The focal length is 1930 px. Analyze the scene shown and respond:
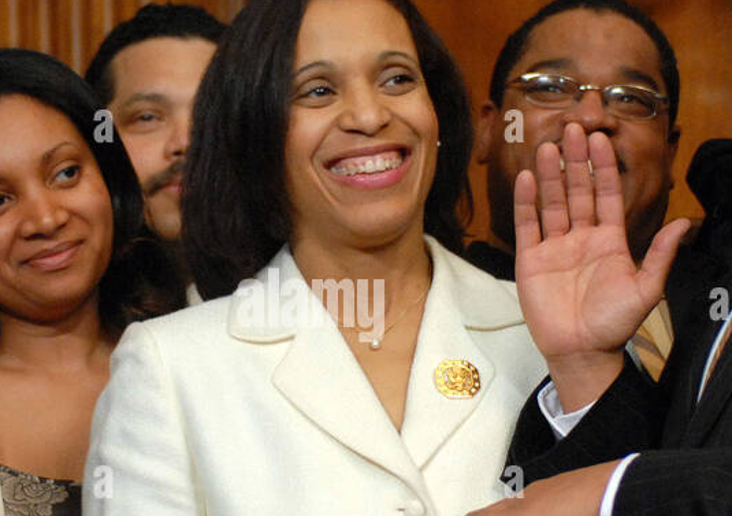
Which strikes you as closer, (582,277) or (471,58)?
(582,277)

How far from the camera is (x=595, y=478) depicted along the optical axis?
2.10 meters

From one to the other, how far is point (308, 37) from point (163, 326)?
1.55ft

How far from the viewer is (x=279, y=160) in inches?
109

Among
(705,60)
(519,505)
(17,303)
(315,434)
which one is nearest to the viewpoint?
(519,505)

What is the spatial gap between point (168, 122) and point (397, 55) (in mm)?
1224

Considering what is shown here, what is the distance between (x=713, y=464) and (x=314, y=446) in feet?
2.32

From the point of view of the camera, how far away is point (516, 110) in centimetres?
369

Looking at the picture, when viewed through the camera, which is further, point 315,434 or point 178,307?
point 178,307

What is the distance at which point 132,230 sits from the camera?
11.0 feet

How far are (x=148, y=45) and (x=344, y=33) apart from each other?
1318mm

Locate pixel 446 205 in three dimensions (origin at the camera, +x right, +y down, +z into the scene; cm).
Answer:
(13, -8, 302)

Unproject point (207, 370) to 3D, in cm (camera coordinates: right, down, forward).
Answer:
(-22, 15, 261)

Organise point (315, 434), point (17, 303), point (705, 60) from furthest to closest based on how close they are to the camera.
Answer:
point (705, 60)
point (17, 303)
point (315, 434)

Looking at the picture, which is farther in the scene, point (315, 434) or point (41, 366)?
point (41, 366)

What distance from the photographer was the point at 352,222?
8.89ft

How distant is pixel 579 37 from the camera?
12.1ft

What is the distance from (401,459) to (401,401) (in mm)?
147

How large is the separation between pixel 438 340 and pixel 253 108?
1.41ft

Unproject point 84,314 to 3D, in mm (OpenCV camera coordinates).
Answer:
(-484, 96, 3294)

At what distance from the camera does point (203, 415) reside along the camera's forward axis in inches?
101

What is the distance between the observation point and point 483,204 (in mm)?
4957

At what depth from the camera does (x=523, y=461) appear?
99.3 inches
